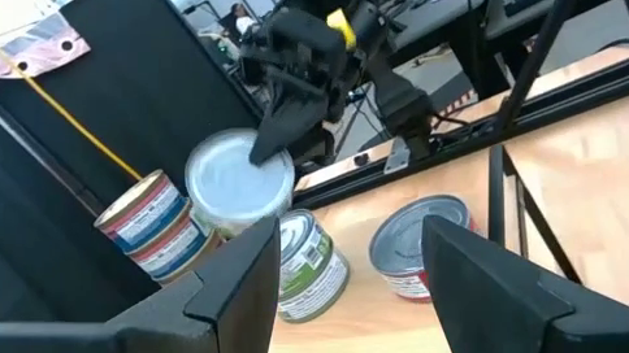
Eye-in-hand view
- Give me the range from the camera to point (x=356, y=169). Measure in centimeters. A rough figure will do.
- Roughly 94 centimeters.
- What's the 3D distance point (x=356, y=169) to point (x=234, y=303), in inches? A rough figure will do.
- Roughly 35 inches.
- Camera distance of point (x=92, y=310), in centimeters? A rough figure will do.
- Roughly 157 centimeters.
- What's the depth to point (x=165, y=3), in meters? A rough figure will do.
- Roughly 1.85 meters.
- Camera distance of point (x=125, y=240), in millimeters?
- Roughly 424 millimeters.
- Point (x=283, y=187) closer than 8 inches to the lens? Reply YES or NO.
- NO.
